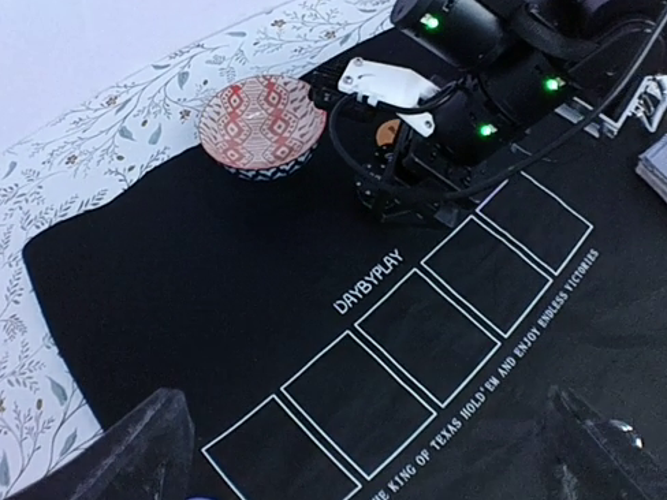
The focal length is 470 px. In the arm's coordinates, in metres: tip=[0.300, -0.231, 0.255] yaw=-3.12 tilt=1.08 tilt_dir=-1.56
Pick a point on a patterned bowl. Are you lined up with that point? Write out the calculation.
Patterned bowl: at (261, 126)
Going straight down, the gripper lands at: (353, 460)
Offset right in the image ≈ -0.096 m
Offset up in the image ≈ 0.304 m
Image right, in the arm's axes = (cos(yaw), sin(yaw)) = (cos(-3.12), sin(-3.12)) = (-1.000, -0.022)
Image up, in the arm's axes = (-sin(yaw), cos(yaw)) = (0.022, -1.000)
Move = offset right × image right + offset up × image up = -0.096 × (-1.000, -0.022) + 0.304 × (0.022, -1.000) = (0.103, -0.302) m
Target = tip + move = (0.300, -0.231) + (0.103, -0.302) = (0.403, -0.533) m
Length of the move = √(0.103² + (-0.302)²) = 0.319 m
Lined up (within 0.02 m)? 0.319 ≥ 0.02, so no
